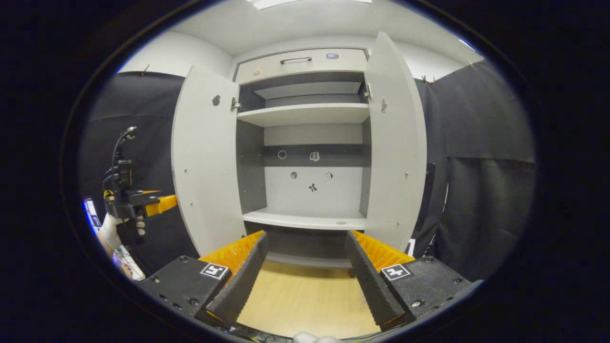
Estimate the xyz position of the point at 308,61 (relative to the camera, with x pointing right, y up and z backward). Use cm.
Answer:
(0.6, 45.9, -40.4)

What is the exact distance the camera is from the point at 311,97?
68.9 cm

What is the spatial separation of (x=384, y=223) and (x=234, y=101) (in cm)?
64.1

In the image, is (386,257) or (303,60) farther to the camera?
(303,60)

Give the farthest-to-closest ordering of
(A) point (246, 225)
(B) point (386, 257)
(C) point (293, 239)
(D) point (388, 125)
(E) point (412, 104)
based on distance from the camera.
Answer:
(C) point (293, 239)
(A) point (246, 225)
(D) point (388, 125)
(E) point (412, 104)
(B) point (386, 257)

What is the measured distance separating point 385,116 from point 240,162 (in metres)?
0.534

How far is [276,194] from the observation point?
2.825 ft

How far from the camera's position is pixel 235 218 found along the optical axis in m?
0.518

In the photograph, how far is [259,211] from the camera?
2.381 ft

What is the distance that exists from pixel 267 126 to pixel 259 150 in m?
0.159

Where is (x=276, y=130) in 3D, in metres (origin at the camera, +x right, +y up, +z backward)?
(-0.162, 0.274, -0.781)

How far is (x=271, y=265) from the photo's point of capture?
0.726 metres

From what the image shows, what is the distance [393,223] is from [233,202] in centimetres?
51.0

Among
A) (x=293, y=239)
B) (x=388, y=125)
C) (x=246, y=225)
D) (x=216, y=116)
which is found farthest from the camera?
(x=293, y=239)

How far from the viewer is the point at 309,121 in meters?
0.641

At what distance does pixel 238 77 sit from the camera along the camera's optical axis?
0.455m

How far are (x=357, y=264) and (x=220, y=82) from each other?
592 millimetres

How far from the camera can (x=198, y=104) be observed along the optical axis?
295mm

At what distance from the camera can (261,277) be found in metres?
0.614

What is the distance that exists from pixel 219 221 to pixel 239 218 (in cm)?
12.9

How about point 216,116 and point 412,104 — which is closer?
point 412,104

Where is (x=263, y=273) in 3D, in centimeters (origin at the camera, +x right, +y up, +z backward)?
(-22.9, -60.1, -64.2)
